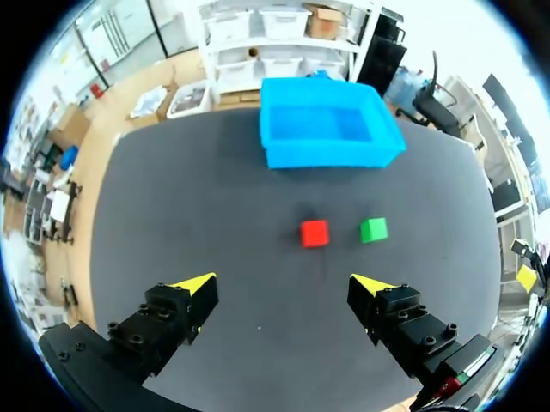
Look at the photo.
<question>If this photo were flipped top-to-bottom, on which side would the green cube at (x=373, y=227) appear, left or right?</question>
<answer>Right.</answer>
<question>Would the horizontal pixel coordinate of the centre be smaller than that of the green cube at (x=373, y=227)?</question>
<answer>Yes.</answer>
